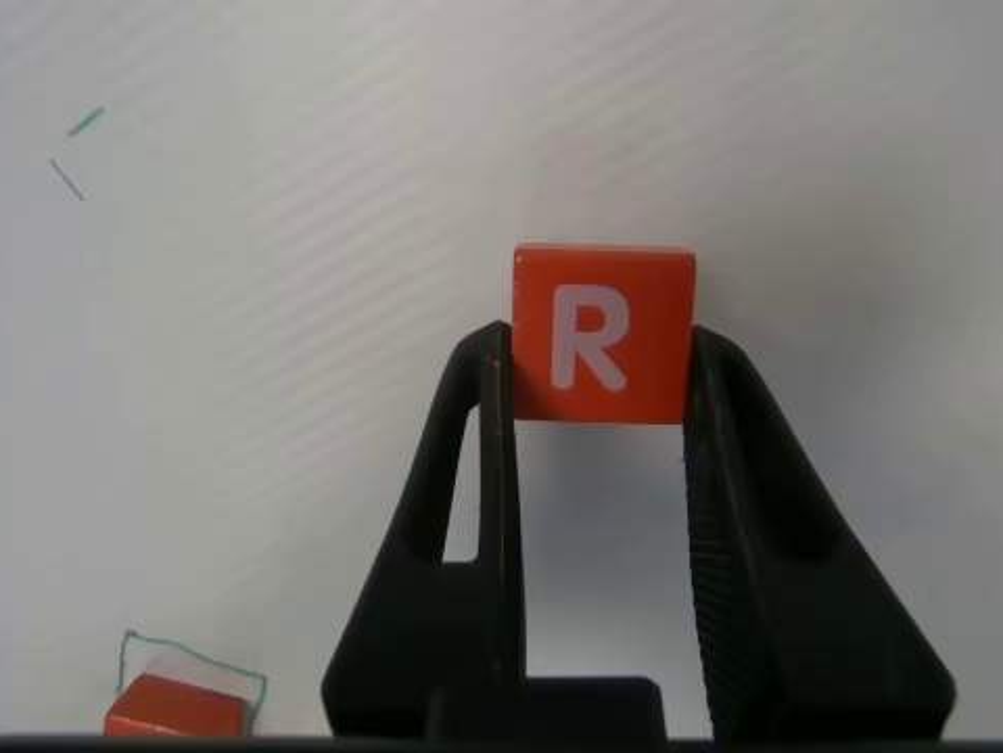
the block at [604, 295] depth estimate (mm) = 114
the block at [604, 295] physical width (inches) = 1.2
